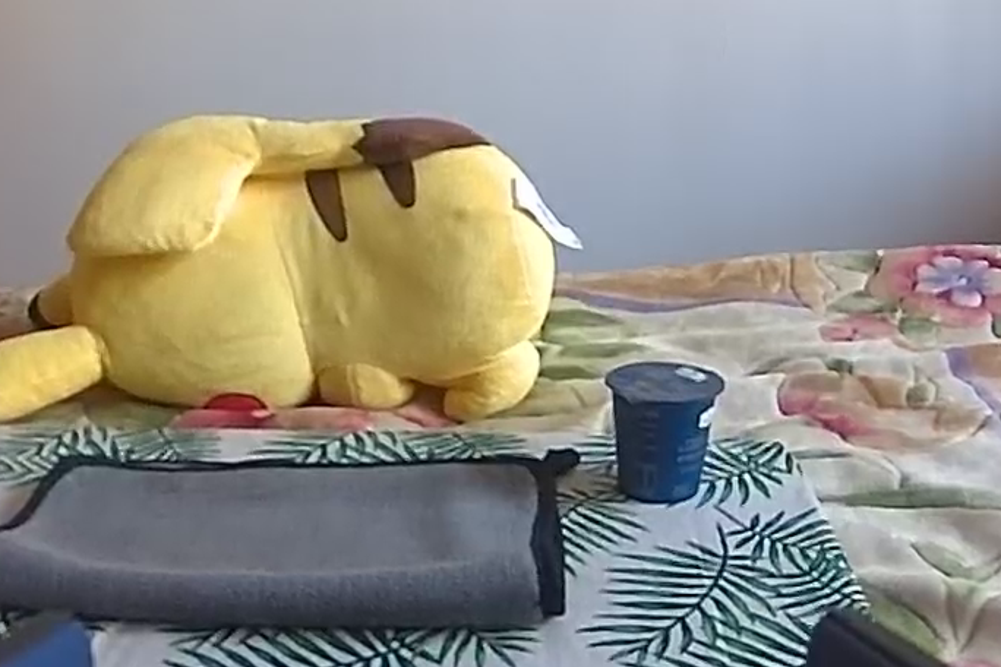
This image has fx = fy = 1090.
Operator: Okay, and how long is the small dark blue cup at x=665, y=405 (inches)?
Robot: roughly 3.1 in
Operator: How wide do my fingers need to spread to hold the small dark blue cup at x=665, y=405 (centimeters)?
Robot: roughly 5.2 cm
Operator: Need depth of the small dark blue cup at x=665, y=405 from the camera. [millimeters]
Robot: roughly 572 mm
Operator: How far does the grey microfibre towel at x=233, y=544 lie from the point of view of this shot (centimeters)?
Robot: roughly 53.3 cm
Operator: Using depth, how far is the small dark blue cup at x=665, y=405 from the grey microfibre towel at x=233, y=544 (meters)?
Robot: roughly 0.237 m
